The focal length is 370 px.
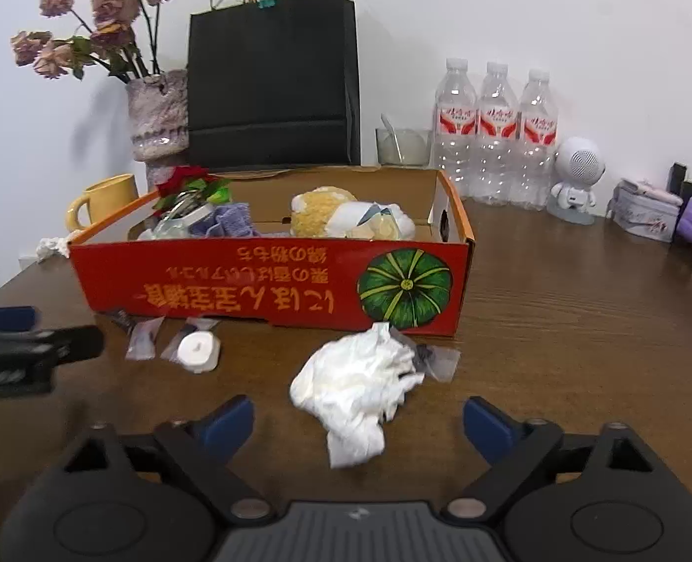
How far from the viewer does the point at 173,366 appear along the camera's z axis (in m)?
0.228

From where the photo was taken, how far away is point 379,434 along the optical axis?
0.528 ft

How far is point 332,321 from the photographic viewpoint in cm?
25.5

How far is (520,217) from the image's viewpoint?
49.4 cm

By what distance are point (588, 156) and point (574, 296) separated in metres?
0.292

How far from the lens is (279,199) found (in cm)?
45.5

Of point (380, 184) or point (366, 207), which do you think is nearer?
point (366, 207)

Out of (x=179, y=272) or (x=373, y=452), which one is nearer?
(x=373, y=452)

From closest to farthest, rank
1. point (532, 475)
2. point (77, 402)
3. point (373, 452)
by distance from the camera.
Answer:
point (532, 475) < point (373, 452) < point (77, 402)

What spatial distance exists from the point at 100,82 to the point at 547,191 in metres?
0.943

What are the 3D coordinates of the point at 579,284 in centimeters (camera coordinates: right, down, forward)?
(23.3, -0.1, 31.6)

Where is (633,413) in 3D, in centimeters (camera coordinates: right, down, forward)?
(18.3, 8.0, 17.0)

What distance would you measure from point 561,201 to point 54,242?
0.810 metres

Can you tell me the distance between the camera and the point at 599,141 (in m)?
0.484

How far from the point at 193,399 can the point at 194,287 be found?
8.9 centimetres

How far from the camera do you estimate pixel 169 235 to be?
11.30 inches

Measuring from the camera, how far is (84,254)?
0.260 metres

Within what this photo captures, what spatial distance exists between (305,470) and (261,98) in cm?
48.6

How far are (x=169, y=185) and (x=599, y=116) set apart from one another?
2.068 ft

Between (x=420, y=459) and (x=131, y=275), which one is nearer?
(x=420, y=459)

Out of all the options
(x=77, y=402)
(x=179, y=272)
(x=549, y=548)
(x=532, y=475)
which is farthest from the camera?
(x=179, y=272)

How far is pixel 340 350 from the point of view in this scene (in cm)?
19.0

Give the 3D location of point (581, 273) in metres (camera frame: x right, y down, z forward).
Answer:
(0.252, -0.013, 0.337)
